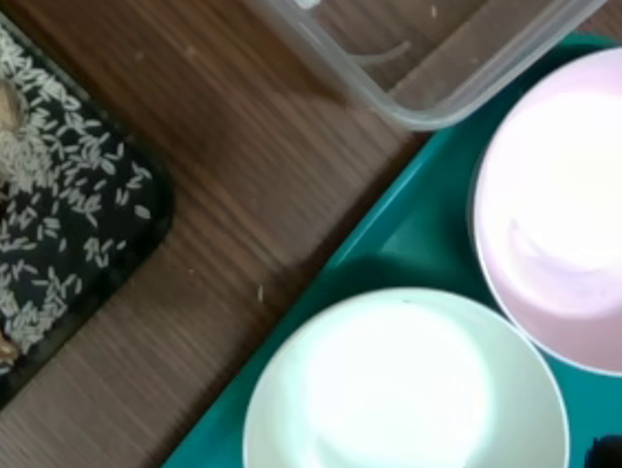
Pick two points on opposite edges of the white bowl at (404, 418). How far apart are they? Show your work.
Real size: about 12.3 cm
Opposite edges: (243, 445), (567, 445)
Apparent size = 567 - 243 = 324 px
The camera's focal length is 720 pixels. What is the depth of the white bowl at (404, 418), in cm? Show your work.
Distance from the camera = focal length * real size / apparent size = 720 * 12.3 / 324 = 27.3 cm
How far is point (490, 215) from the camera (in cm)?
28.0
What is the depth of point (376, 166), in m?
0.30
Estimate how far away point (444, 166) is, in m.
0.30
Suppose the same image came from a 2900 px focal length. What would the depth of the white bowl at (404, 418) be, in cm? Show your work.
Distance from the camera = focal length * real size / apparent size = 2900 * 12.3 / 324 = 110.1 cm
